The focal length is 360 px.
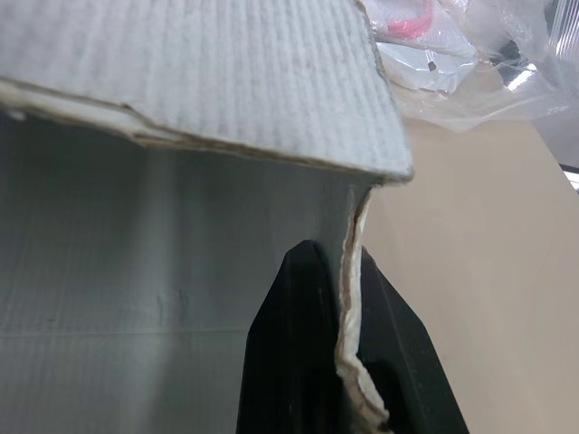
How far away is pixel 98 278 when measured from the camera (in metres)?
0.12

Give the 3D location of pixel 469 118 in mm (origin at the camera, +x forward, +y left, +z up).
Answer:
(274, -142, 80)

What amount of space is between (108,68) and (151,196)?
7.4 centimetres

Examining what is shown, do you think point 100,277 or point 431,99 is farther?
point 431,99

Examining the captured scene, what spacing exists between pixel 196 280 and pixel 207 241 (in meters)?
0.02

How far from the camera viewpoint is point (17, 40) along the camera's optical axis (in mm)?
67

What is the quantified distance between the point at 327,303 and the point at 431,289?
12.6 cm

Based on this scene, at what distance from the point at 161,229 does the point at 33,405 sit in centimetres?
6.4

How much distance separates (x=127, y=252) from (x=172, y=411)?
5.5 centimetres

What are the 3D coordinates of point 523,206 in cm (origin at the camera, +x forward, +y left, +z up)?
(24.8, -16.7, 1.0)

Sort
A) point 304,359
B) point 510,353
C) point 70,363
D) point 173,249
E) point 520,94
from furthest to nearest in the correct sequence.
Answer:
point 520,94 > point 510,353 > point 173,249 > point 70,363 > point 304,359

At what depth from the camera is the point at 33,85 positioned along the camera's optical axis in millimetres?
65

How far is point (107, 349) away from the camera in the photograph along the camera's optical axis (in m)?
0.11

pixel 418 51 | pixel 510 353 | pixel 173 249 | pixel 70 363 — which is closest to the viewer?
pixel 70 363

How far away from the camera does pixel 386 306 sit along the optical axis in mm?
66

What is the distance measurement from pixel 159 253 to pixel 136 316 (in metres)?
0.02

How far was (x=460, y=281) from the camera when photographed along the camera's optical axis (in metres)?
0.18

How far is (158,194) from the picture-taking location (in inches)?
5.52

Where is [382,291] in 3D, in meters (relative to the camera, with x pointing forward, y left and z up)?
(0.068, -0.018, -0.014)

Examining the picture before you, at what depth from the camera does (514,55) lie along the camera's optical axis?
10.98 inches

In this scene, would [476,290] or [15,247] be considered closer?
[15,247]

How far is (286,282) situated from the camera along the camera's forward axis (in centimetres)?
7.1

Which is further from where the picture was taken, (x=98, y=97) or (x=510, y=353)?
(x=510, y=353)
